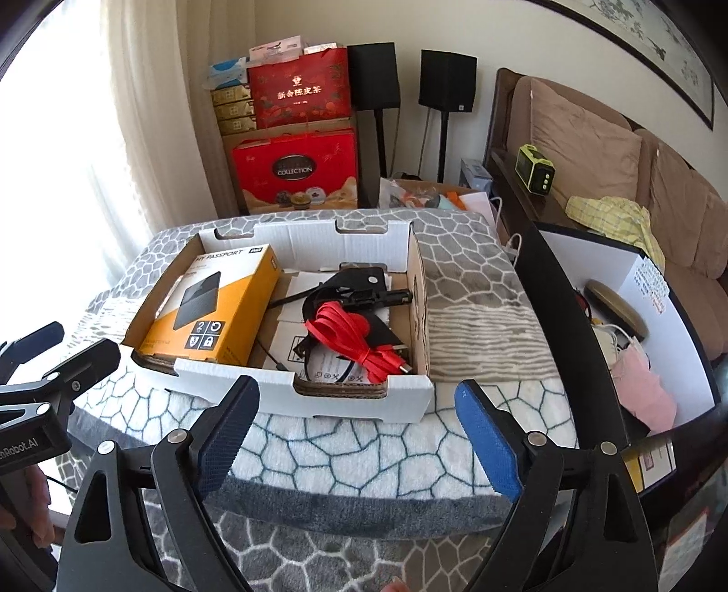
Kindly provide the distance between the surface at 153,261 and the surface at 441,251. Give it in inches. I get 17.7 inches.
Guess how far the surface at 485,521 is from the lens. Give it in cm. Somewhere near 13.4 centimeters.
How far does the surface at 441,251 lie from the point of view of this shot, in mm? It's 343 millimeters away.
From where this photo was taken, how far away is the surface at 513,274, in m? The camera is 0.308 meters from the surface at 513,274.
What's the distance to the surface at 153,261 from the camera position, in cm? Depth: 37.6 centimeters.
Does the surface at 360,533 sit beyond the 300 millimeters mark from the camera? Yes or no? no
